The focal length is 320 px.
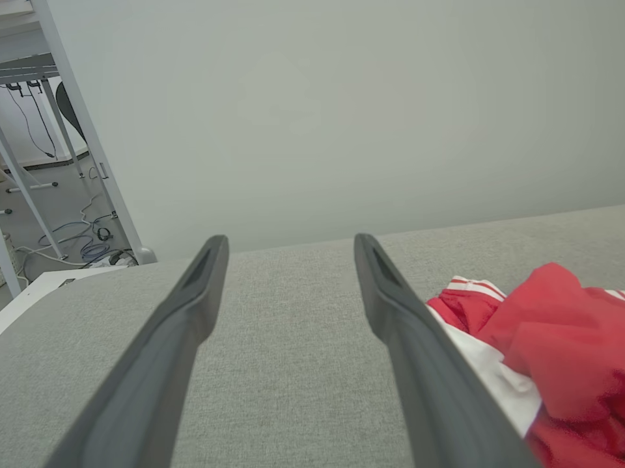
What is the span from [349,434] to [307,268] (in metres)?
0.20

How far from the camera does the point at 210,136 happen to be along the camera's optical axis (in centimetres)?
57.9

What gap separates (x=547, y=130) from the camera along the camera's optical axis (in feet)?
1.94

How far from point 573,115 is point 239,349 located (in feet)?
2.21

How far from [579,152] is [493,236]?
34.6 centimetres

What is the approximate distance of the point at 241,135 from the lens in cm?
57.9

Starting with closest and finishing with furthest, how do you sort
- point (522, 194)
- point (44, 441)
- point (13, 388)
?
point (44, 441) < point (13, 388) < point (522, 194)

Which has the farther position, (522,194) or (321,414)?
(522,194)

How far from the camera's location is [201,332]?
0.260 ft

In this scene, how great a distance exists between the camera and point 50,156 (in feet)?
7.04

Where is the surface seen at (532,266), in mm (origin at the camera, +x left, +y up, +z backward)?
(-236, -35, -363)

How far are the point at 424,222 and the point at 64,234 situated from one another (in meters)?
1.57

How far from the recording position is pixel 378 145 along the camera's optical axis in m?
0.60

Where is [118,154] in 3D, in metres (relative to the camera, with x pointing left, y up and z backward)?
(0.392, 0.162, -0.595)

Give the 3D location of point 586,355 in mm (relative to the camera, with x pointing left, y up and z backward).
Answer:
(-136, -61, -168)

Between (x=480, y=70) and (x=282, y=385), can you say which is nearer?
(x=282, y=385)

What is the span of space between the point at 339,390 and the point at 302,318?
83 mm

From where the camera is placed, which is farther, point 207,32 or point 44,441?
point 207,32

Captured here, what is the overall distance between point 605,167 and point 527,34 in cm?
31.2

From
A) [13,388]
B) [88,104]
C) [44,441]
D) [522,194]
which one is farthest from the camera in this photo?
[522,194]

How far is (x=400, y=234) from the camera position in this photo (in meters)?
0.48

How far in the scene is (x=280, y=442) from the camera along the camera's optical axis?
0.723 feet

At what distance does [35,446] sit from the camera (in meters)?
0.22
